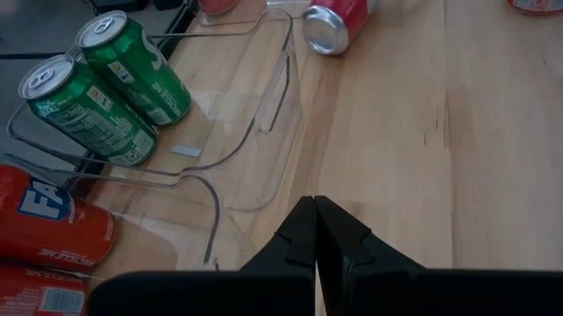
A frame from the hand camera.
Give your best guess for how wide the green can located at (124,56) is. 59 mm
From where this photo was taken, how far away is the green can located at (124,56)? 274 mm
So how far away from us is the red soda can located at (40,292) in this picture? 224 mm
